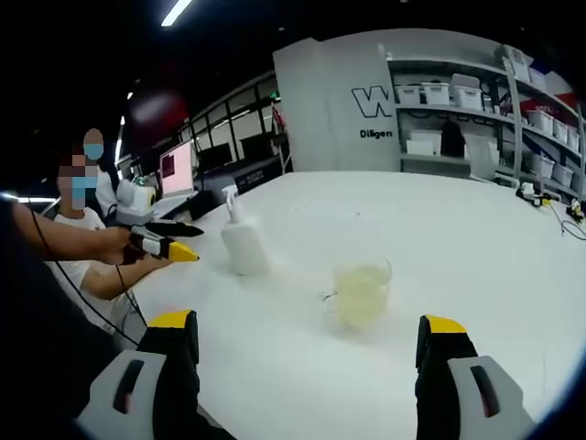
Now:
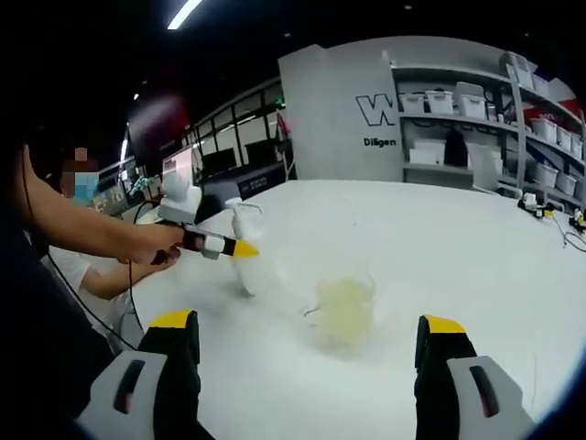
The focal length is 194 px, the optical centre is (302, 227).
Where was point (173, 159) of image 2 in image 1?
[170, 156]
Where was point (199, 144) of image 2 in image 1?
[194, 140]
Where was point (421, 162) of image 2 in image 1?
[418, 153]
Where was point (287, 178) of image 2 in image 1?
[284, 171]
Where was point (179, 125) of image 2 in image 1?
[175, 121]
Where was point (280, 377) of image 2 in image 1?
[293, 368]
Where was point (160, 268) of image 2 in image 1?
[161, 264]
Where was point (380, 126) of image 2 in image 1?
[376, 117]
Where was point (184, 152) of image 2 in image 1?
[182, 148]
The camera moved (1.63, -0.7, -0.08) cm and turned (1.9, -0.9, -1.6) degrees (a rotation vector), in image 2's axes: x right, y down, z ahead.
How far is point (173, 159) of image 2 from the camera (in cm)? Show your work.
In image 1: (170, 156)
Lens distortion: too large to triangulate
Estimated depth ≈ 79.3 cm
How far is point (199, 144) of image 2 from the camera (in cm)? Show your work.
In image 1: (194, 140)
Lens distortion: too large to triangulate
Estimated depth ≈ 439.4 cm
